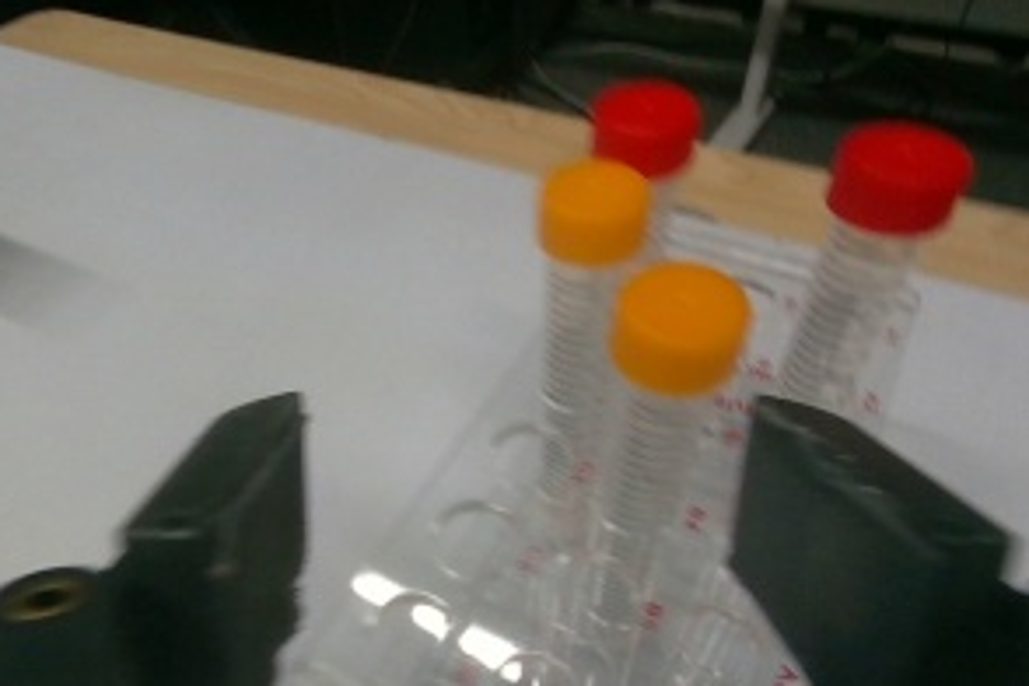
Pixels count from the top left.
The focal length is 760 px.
On a slide of this picture viewed from its reverse side, which way from the red cap at (904, 166) is the orange-capped graduated tube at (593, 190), right or left?
Answer: right
If the orange cap at (680, 320) were pushed toward the left edge of the photo, would it get horizontally farther from the red cap at (904, 166)?
Answer: yes
In standard image coordinates, is the x value of the orange cap at (680, 320) less than half the image width?
Answer: no
